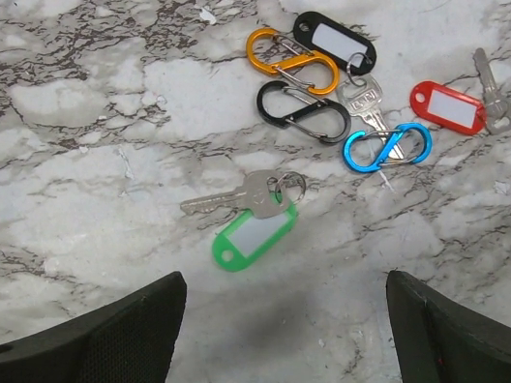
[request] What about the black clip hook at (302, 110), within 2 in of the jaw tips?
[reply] no
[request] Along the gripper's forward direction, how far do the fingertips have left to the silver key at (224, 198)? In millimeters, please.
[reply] roughly 55 mm
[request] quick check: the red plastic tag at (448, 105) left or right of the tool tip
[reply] right
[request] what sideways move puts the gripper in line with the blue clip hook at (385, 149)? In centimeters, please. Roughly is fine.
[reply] 5 cm right
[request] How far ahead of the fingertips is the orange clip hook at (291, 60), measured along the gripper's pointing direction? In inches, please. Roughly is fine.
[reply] roughly 4 in
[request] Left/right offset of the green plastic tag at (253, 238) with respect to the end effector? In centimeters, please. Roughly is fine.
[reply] 2 cm left
